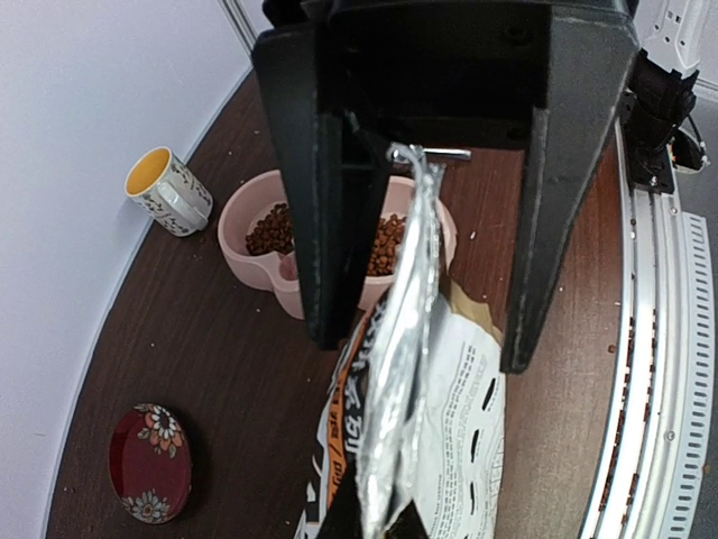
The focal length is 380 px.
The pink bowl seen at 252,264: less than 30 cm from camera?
No.
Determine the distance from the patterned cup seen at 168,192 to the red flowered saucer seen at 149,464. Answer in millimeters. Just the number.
357
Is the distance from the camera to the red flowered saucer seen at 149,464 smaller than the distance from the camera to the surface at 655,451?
No.
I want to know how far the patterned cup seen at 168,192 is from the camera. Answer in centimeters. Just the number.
44.5
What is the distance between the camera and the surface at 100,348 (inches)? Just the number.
19.5
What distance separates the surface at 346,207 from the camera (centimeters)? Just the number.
9.4
